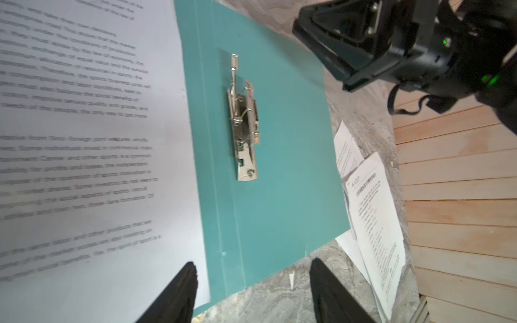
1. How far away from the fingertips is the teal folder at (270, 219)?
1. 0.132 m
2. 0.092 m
1. 0.132 m
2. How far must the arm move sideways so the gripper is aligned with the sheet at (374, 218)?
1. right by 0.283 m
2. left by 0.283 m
1. right by 0.283 m
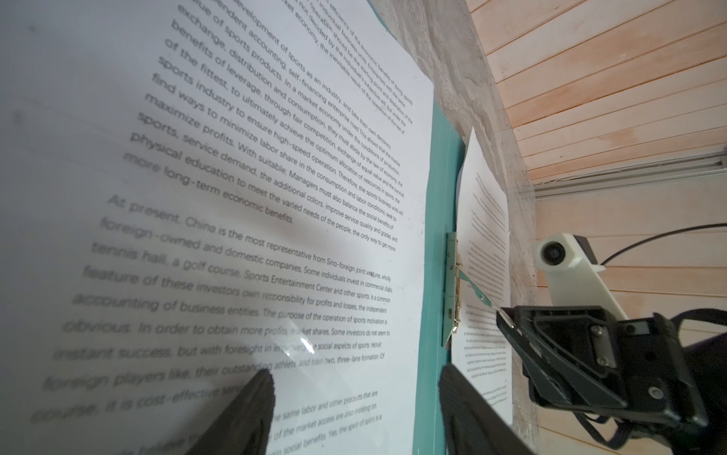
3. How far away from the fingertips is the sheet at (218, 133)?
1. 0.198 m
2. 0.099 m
2. 0.099 m
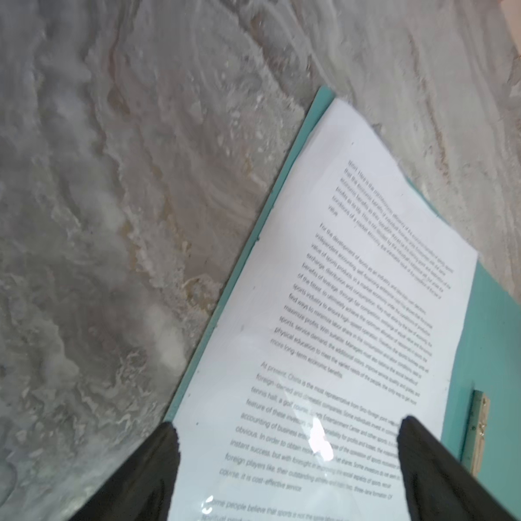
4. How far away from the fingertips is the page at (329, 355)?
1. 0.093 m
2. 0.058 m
1. 0.093 m
